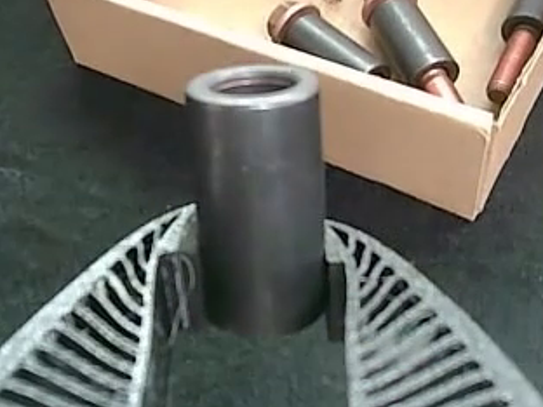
- estimated width of the dark sleeve @ (254, 176): 19 millimetres
- the dark sleeve @ (254, 176) distance to camera: 112 millimetres
- line length the box @ (134, 46) to the dark sleeve @ (254, 176): 162 millimetres
